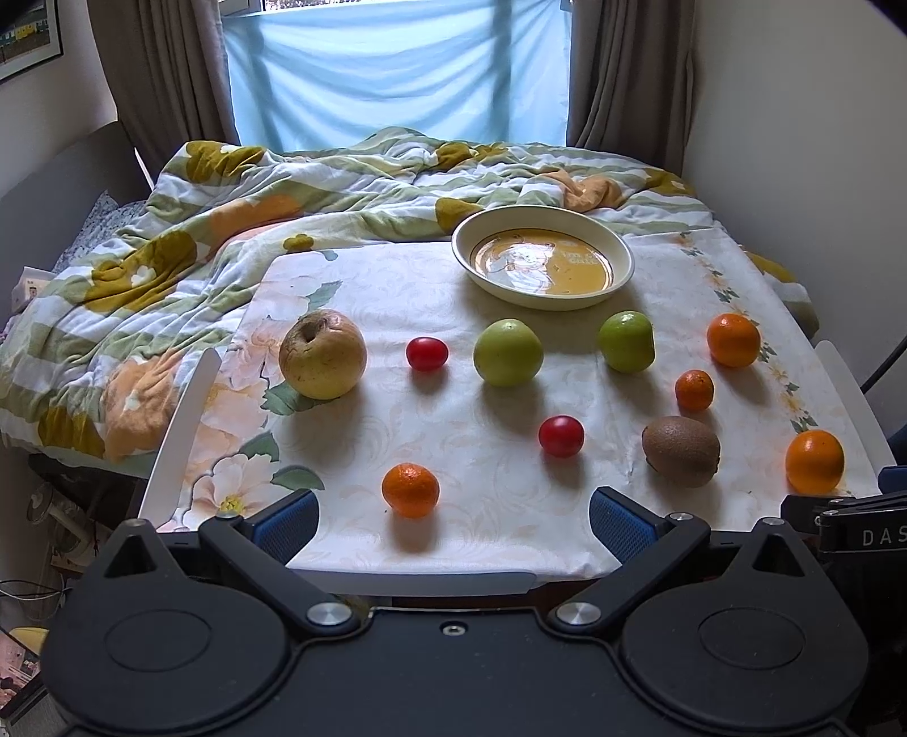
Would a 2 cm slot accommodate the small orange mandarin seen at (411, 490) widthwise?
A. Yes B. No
B. No
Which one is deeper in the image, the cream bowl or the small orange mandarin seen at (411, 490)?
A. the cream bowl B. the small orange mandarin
A. the cream bowl
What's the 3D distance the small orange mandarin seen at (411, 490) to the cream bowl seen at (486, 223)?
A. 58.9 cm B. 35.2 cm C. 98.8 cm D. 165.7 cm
B. 35.2 cm
